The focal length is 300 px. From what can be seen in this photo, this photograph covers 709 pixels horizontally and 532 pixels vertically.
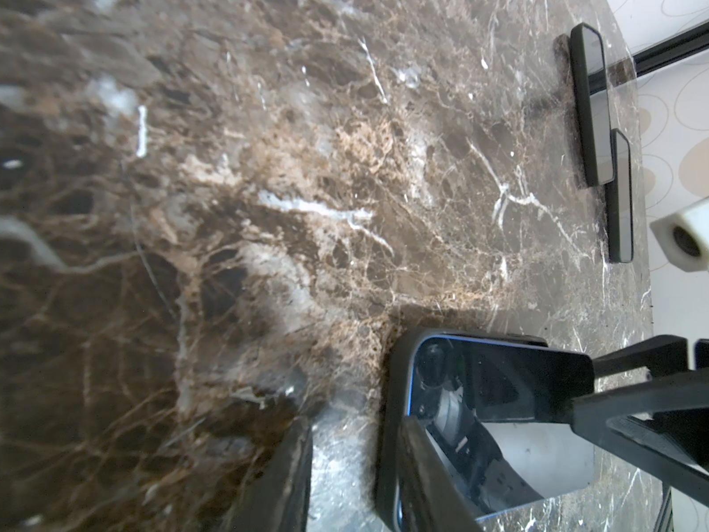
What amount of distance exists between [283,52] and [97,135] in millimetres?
62

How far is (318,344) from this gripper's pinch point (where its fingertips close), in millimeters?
29

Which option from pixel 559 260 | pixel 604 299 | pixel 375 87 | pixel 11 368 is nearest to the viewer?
pixel 11 368

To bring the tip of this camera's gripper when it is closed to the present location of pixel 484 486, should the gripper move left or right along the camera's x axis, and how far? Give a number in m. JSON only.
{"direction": "right", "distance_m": 0.059}

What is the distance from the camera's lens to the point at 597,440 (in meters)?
0.148

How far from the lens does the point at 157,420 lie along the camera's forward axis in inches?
2.94

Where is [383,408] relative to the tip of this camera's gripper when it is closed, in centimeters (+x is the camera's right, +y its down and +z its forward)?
(1.3, 0.4, 2.8)

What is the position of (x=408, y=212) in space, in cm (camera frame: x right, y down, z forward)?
(2.5, -2.3, 13.7)

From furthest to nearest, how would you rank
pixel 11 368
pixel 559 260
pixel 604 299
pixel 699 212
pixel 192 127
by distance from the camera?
pixel 604 299, pixel 559 260, pixel 699 212, pixel 192 127, pixel 11 368

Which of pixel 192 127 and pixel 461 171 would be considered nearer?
pixel 192 127

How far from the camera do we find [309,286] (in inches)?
4.06

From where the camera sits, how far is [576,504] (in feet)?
0.816

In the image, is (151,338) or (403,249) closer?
(151,338)

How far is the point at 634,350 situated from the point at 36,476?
27.3cm

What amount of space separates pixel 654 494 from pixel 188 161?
2.332ft

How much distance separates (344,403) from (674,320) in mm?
703

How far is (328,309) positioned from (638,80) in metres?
0.821

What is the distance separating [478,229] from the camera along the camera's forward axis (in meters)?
0.175

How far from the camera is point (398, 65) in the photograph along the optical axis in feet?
0.453

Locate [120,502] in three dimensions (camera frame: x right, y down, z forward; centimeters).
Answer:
(-5.5, 5.2, 6.9)

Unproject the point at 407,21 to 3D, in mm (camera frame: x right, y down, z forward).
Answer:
(26, -110, 144)

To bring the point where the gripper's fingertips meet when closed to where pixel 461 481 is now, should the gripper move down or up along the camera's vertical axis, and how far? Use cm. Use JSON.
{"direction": "down", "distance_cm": 3.4}

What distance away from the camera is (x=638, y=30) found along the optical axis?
20.28 inches

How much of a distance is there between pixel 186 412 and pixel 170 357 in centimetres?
1.4

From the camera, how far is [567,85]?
291mm

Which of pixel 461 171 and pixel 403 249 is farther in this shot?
pixel 461 171

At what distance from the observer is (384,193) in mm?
129
